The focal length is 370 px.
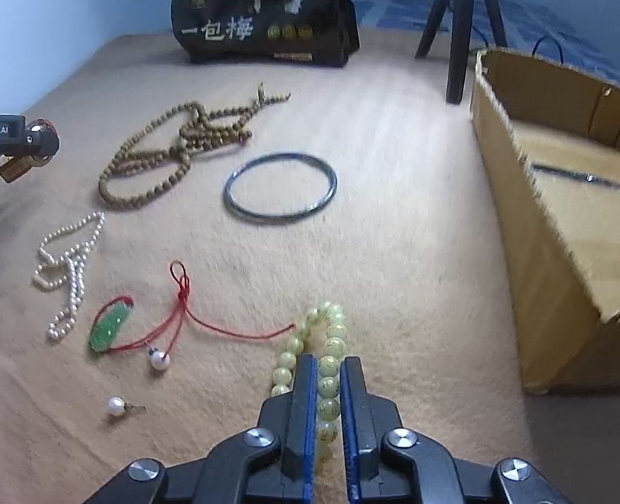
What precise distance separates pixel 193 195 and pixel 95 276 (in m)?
0.082

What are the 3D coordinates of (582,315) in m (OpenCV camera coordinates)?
(0.084, 0.019, 0.091)

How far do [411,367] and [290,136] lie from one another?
0.194 m

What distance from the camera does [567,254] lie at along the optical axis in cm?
9.8

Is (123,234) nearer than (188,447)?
No

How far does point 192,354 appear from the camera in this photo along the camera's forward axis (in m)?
0.157

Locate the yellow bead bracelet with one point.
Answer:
(325, 354)

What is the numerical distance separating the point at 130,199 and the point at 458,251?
0.689 feet

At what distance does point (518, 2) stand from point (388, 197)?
134.8cm

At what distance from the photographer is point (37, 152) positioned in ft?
0.693

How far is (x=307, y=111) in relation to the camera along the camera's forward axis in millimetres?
300

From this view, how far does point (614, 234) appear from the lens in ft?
0.589

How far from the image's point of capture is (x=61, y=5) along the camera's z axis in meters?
0.417

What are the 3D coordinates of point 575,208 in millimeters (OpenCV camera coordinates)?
(172, -30, 196)

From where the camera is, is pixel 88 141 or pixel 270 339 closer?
pixel 270 339

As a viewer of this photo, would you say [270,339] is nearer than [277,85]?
Yes

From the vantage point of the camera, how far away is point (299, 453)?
7.1 centimetres

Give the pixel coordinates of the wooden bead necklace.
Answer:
(179,145)

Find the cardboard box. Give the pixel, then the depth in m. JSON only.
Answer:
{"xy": [613, 235], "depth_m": 0.180}

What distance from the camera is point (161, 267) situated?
7.59 inches
